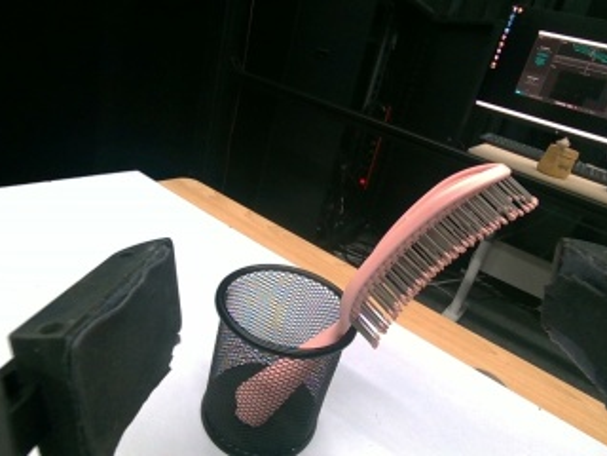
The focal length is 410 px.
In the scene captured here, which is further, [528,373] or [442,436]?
[528,373]

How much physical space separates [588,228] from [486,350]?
1.286m

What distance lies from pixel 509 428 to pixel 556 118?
1.321m

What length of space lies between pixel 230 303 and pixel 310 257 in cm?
29.5

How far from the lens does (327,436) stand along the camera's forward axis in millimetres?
293

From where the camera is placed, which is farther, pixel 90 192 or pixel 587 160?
pixel 587 160

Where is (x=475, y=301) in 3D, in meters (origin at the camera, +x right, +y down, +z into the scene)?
(0.807, 0.343, 1.887)

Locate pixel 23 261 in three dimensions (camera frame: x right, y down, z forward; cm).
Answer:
(-25.5, 3.0, 39.0)

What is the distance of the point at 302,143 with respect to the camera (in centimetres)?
159.9

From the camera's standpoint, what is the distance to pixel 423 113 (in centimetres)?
171.1

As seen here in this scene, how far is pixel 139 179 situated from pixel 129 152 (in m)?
0.888

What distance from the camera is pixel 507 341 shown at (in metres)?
1.660

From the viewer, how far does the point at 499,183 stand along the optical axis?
0.620ft

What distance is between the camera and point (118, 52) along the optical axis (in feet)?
4.076

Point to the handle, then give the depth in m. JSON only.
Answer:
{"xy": [272, 386], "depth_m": 0.237}

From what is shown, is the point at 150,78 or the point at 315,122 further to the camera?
the point at 315,122

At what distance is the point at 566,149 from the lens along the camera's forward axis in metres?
1.058

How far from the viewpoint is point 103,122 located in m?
1.303
